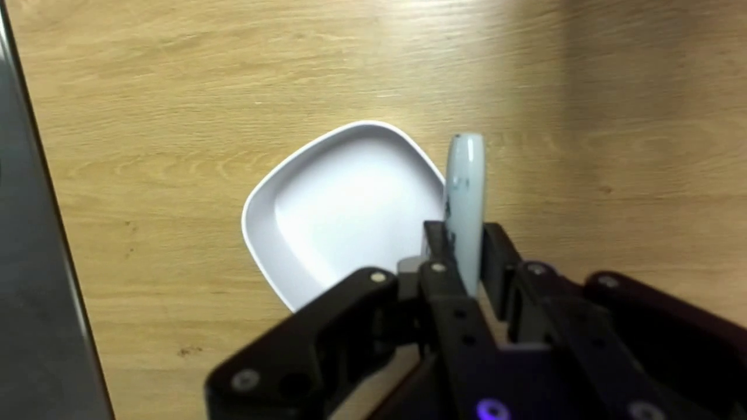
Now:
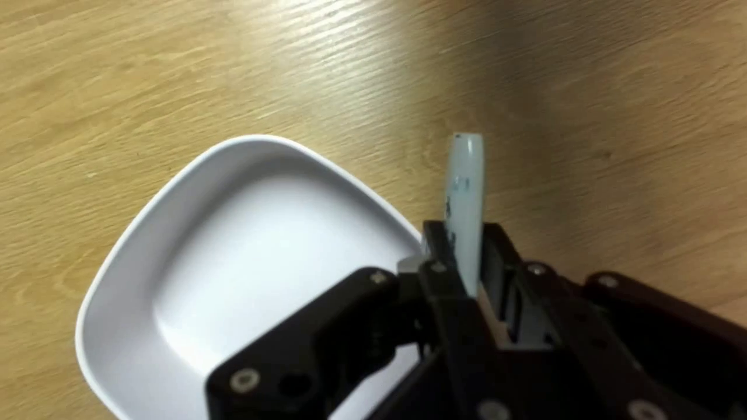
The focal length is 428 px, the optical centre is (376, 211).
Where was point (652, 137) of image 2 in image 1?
[646, 188]
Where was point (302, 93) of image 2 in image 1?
[412, 88]
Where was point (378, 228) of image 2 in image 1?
[435, 194]
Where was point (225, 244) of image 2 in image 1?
[331, 174]
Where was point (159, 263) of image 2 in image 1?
[288, 175]
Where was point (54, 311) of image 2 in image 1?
[212, 183]
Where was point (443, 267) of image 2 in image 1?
on the gripper
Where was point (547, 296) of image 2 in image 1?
on the gripper
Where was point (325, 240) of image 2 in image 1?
[397, 191]
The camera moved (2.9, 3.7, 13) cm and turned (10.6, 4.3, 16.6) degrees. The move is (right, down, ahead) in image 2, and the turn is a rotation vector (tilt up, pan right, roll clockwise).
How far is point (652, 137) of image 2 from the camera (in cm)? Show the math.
In image 1: (646, 188)
Lens distortion: small
Without the rotation = (646, 188) rotated by (-10.6, -4.3, -16.6) degrees = (596, 197)
Shift in y = 197 - 137 = 60 px
Pixels from centre = 197 - 211 = -14 px
Depth = (focal length * move down - pixels from centre * move ahead) / shift = (428 * 3.7 - (-14) * 13) / 60 = (1583.6 - (-182)) / 60 = 1765.6 / 60 = 29.4 cm
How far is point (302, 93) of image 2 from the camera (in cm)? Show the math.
In image 1: (412, 88)
Lens distortion: small
Without the rotation = (412, 88) rotated by (-10.6, -4.3, -16.6) degrees = (355, 169)
Shift in y = 169 - 93 = 76 px
Pixels from centre = 169 - 211 = -42 px
Depth = (focal length * move down - pixels from centre * move ahead) / shift = (428 * 3.7 - (-42) * 13) / 76 = (1583.6 - (-546)) / 76 = 2129.6 / 76 = 28.0 cm
